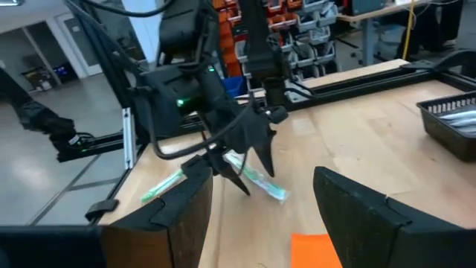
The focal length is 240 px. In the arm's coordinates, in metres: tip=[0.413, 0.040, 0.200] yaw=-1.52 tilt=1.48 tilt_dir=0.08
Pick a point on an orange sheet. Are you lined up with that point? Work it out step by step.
Orange sheet: pixel (313, 251)
Spot straight below the gripper: below the image
Error right in the image ≈ 0.025 m
Error up in the image ≈ 0.099 m
Image right, in the arm's axes = (cos(yaw), sin(yaw)) = (cos(-1.52), sin(-1.52)) = (0.051, -0.999)
Image up, in the arm's axes = (-sin(yaw), cos(yaw)) = (0.999, 0.051)
Move = error right · image right + error up · image up = 0.025 · (0.051, -0.999) + 0.099 · (0.999, 0.051) = (0.100, -0.020) m
New position = tip + move = (0.413, 0.040) + (0.100, -0.020) = (0.513, 0.020) m
Distance to move = √(0.100² + (-0.020)²) = 0.102 m
Lined up (within 0.02 m)? 0.102 ≥ 0.02, so no
